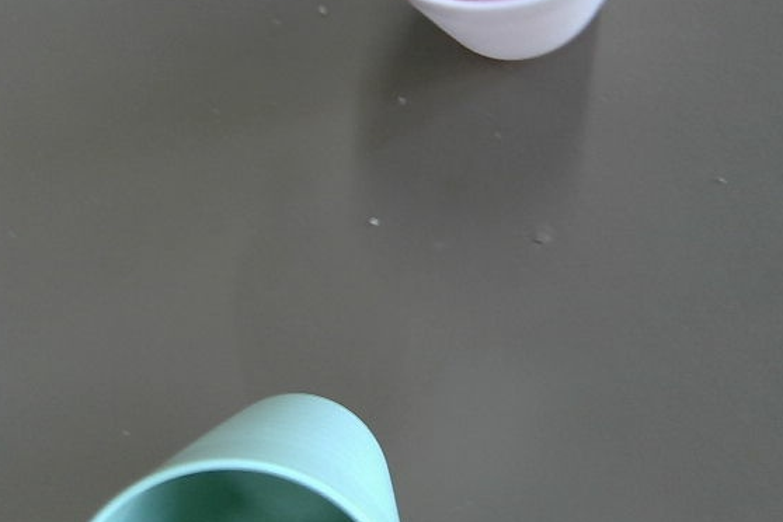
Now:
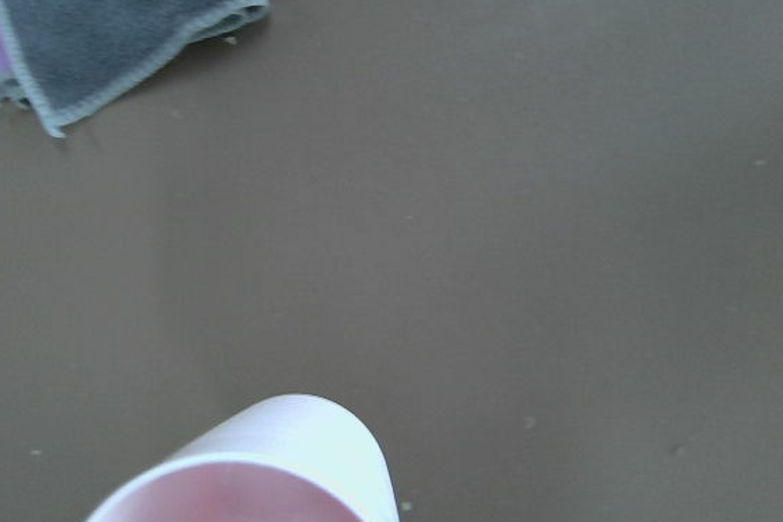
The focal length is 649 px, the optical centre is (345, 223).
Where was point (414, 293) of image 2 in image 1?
out of view
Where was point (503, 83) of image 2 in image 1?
out of view
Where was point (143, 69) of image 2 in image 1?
out of view
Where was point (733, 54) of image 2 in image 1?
out of view
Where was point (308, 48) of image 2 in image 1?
out of view
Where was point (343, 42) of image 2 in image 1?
out of view
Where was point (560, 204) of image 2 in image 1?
out of view
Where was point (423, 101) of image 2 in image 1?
out of view
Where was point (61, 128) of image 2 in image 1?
out of view
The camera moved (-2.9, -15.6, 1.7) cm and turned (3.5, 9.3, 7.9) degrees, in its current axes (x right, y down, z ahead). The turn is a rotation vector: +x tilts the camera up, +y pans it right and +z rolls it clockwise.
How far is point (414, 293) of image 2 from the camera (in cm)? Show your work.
Match in image 1: out of view, so can't triangulate
Depth: about 24.0 cm
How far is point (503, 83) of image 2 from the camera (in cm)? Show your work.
Match in image 1: out of view, so can't triangulate
Depth: about 23.8 cm
